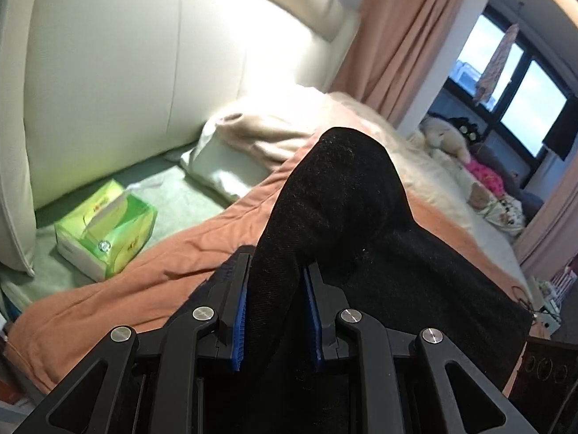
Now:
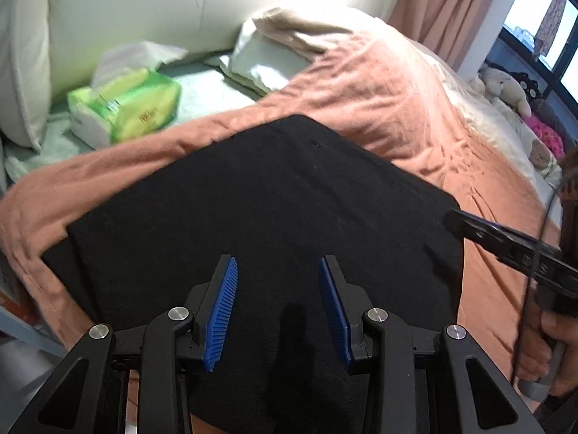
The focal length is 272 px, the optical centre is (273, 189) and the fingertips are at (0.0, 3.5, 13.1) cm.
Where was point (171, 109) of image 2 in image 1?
[148, 231]
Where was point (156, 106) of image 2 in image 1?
[137, 235]
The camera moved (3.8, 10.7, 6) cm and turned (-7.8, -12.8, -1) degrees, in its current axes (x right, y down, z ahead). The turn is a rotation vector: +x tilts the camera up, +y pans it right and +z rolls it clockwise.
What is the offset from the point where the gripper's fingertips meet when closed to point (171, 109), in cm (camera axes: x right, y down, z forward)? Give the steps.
In image 1: (148, 231)
Lens distortion: too large to triangulate
Estimated depth: about 31.4 cm
Right of the camera: about -12.9 cm
Down from the camera: about -10.1 cm
From the fingertips = (right, down, depth) - fingertips = (-12.9, -10.1, 31.4) - (0.0, 3.5, 13.1) = (-12.9, -13.6, 18.3) cm
Is that point where the fingertips would close? no
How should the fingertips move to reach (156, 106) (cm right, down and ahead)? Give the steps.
In image 1: (137, 235)
Lens distortion: too large to triangulate
Estimated depth: about 28.4 cm
Right of the camera: about -13.7 cm
Down from the camera: about -9.6 cm
From the fingertips = (right, down, depth) - fingertips = (-13.7, -9.6, 28.4) - (0.0, 3.5, 13.1) = (-13.7, -13.1, 15.3) cm
Is that point where the fingertips would close? no
